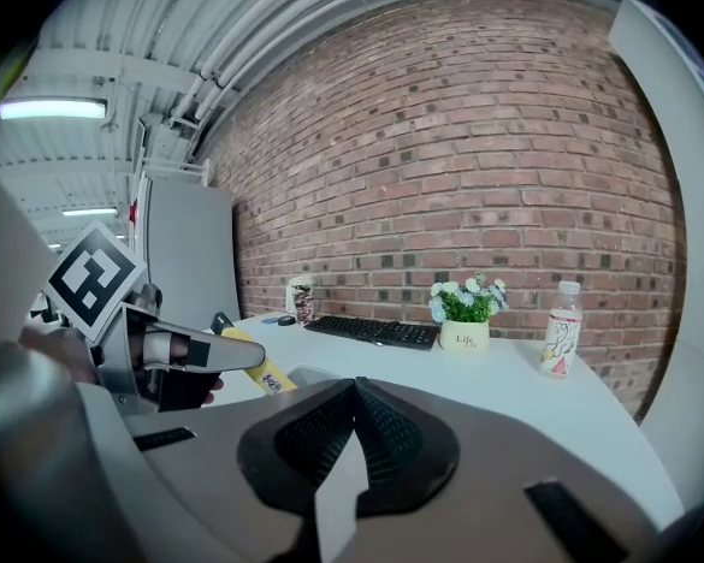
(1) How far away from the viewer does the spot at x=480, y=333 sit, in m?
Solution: 0.349 m from the camera.
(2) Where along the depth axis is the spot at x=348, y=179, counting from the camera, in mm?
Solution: I'd say 629 mm.
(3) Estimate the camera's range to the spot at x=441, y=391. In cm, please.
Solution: The depth is 25.4 cm.
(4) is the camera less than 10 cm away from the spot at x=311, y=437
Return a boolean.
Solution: True
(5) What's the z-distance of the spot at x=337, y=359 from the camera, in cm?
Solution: That's 40.4 cm.
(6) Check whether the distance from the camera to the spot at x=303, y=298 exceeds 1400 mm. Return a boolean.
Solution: False
